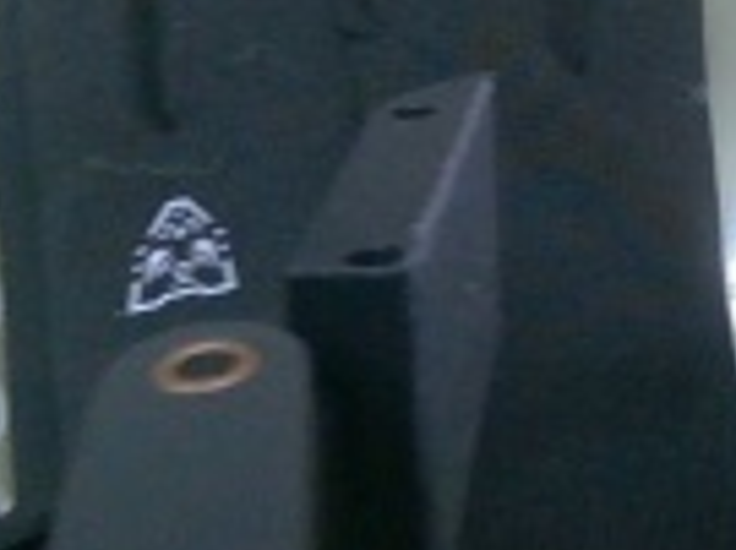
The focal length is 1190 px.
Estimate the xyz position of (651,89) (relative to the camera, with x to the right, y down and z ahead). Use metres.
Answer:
(0.034, -0.022, 0.137)

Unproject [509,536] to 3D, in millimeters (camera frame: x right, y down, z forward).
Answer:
(15, 27, 125)

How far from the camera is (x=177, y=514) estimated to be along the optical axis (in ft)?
0.220

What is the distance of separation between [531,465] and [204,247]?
1.84 inches

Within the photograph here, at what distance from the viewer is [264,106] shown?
0.489ft

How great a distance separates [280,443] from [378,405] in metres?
0.012

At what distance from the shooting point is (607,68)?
139mm

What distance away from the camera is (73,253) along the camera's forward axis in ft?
0.504

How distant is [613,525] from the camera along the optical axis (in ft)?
0.409

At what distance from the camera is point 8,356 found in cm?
17.0

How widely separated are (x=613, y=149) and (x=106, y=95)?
0.064m

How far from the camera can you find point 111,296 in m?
0.149

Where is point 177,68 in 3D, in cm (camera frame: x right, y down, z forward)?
(-2.3, -2.6, 15.5)

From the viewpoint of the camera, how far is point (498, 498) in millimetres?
127

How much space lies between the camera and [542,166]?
0.137 m

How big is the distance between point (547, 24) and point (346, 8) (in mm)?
25

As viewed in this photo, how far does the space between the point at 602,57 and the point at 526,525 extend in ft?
0.182
